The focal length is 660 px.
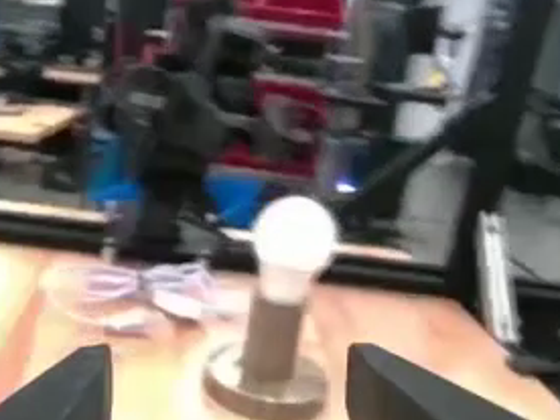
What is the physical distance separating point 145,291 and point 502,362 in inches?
13.84

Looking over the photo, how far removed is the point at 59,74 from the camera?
4173 mm

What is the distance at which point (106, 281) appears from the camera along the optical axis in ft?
2.09

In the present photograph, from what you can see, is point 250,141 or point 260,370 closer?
point 260,370

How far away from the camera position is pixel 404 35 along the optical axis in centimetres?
461.2

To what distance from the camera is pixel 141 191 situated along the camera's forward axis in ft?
2.46

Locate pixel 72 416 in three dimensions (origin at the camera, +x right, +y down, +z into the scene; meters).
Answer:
(-0.025, 0.025, 0.075)

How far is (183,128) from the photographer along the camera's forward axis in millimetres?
560

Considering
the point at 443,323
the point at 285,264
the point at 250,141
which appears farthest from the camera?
the point at 443,323

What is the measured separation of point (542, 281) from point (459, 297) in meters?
0.14

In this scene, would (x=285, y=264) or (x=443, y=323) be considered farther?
(x=443, y=323)

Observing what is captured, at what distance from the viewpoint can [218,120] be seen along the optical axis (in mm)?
530

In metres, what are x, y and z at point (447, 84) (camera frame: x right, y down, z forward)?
(1.064, -0.813, 4.614)

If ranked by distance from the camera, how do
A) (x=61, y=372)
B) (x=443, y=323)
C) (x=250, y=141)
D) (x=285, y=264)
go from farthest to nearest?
(x=443, y=323) → (x=250, y=141) → (x=285, y=264) → (x=61, y=372)

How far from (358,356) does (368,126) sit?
14.338ft

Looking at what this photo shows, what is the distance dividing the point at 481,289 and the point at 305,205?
0.37 meters

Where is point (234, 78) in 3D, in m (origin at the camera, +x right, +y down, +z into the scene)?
(-0.044, -0.119, 0.609)

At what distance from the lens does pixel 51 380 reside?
84 millimetres

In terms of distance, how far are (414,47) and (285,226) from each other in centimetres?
436.9

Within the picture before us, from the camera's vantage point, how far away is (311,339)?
0.62 meters

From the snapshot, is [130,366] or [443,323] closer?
[130,366]

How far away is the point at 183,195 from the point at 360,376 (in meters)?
0.67

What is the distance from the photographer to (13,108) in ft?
7.37
